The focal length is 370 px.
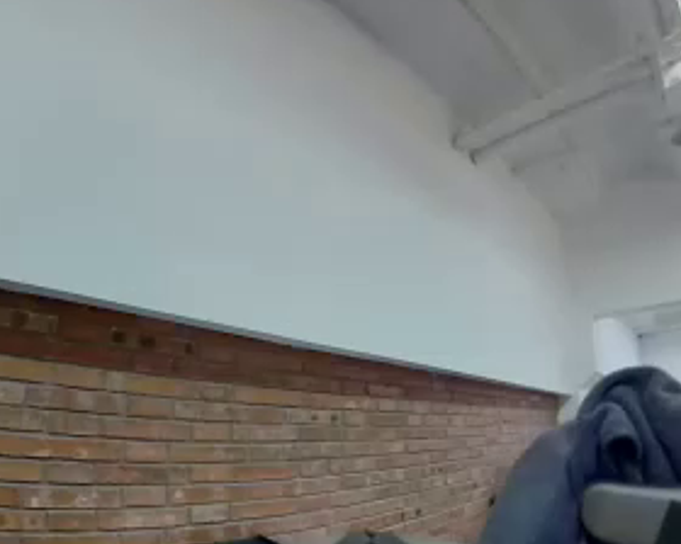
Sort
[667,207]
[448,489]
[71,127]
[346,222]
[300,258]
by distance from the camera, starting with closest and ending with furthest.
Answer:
[71,127] → [300,258] → [346,222] → [448,489] → [667,207]

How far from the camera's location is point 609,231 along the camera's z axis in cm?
296.2

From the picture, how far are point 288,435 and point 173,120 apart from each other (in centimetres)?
103.0

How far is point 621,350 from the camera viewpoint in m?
4.72

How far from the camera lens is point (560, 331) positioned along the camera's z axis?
106.52 inches

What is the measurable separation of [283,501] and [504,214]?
7.461ft

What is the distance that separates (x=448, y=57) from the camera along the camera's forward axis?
2.07m

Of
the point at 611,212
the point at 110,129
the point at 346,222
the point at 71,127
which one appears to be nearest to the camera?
the point at 71,127

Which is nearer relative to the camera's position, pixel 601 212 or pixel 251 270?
pixel 251 270

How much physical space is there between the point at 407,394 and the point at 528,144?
222.3 cm

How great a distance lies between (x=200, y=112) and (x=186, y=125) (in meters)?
0.07

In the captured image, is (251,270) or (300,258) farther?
(300,258)

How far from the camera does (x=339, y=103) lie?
61.81 inches

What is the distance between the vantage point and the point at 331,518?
109.5cm

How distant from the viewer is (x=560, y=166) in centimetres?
278.5

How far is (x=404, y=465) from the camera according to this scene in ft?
4.55

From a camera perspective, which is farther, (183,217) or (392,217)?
(392,217)

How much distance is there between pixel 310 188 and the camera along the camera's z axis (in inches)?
51.45

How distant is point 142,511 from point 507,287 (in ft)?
7.09

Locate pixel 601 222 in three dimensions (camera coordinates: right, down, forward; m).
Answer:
(2.430, -0.569, 3.037)

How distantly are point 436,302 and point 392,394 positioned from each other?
460mm

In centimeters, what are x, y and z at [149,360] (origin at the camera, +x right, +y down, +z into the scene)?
(-52.2, 22.3, 92.4)

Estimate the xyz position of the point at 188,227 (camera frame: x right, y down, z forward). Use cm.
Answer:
(-40.5, -12.9, 97.2)
